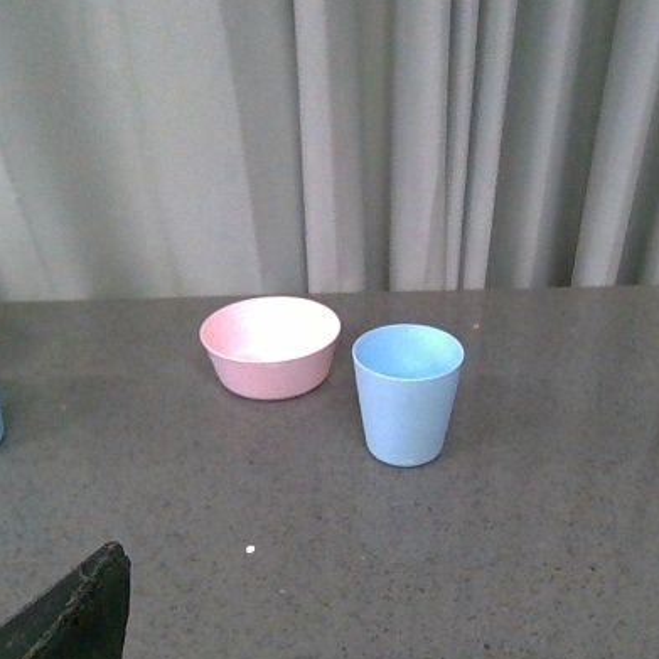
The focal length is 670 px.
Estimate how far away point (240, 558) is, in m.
0.417
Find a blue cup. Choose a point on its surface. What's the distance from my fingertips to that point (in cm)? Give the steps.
Where the fingertips would meet: at (402, 558), depth: about 10.0 cm
Blue cup: at (407, 364), depth: about 50.8 cm
Ahead = object depth - fingertip depth = 50.8 - 10.0 = 40.8 cm
Right of the fingertips: about 3.6 cm
Down from the fingertips: about -5.5 cm
Total distance = sqrt(ahead^2 + right^2 + down^2) = sqrt(40.8^2 + 3.6^2 + (-5.5)^2) = 41.3 cm
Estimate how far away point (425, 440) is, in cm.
47.8
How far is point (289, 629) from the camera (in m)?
0.372
